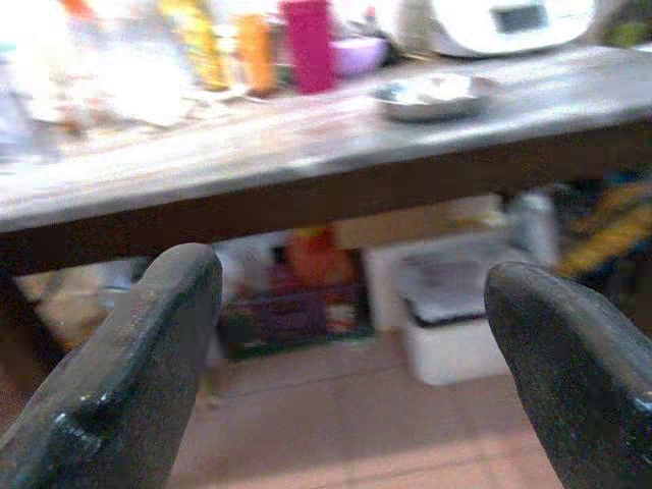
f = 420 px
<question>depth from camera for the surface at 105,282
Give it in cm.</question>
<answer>From the viewpoint of this photo, the surface at 105,282 is 102.8cm away.</answer>
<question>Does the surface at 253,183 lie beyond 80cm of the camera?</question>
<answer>no</answer>
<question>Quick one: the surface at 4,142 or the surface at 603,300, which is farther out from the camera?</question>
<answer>When the surface at 603,300 and the surface at 4,142 are compared by camera distance, the farther is the surface at 4,142.</answer>
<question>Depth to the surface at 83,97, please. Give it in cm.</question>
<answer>The surface at 83,97 sits 74.7cm from the camera.</answer>
